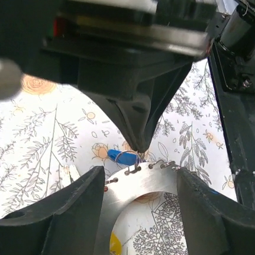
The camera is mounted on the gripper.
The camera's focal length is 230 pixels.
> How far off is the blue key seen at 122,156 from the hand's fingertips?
0.093 meters.
